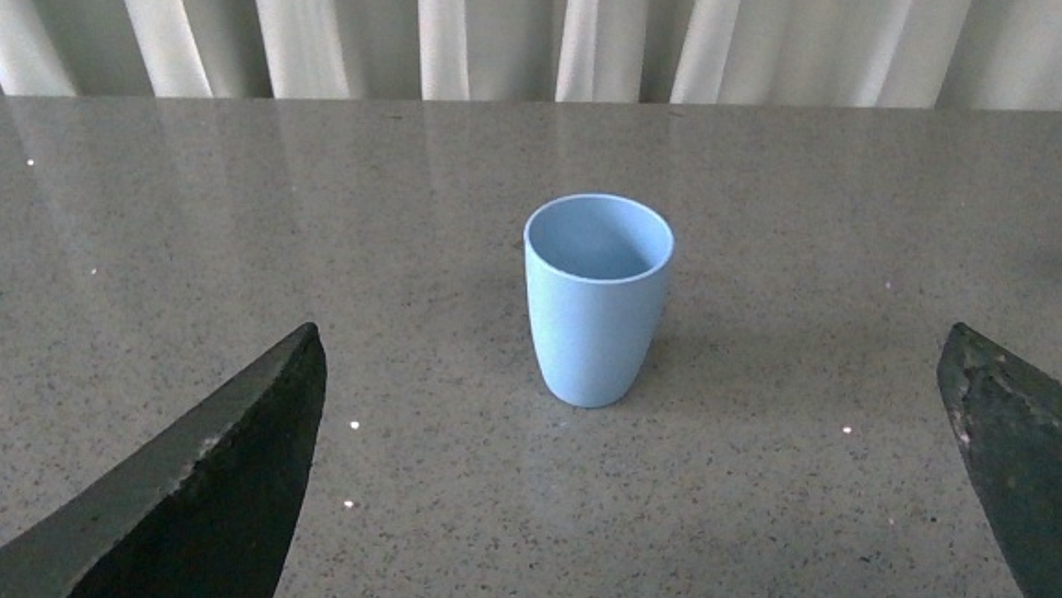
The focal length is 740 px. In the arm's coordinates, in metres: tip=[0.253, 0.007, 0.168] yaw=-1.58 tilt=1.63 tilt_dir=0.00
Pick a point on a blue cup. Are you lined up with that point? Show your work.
Blue cup: at (598, 295)
Going straight down, the gripper lands: below the image
Gap right in the image ≈ 0.015 m
Gap up in the image ≈ 0.215 m
Image right, in the arm's axes = (cos(yaw), sin(yaw)) = (cos(-1.58), sin(-1.58)) = (-0.009, -1.000)
Image up, in the arm's axes = (-sin(yaw), cos(yaw)) = (1.000, -0.009)
Move = gap right × image right + gap up × image up = 0.015 × (-0.009, -1.000) + 0.215 × (1.000, -0.009) = (0.215, -0.017) m
Target = tip + move = (0.253, 0.007) + (0.215, -0.017) = (0.468, -0.010) m
Distance to move = √(0.215² + (-0.017)²) = 0.216 m
Lined up (within 0.02 m)? 0.216 ≥ 0.02, so no
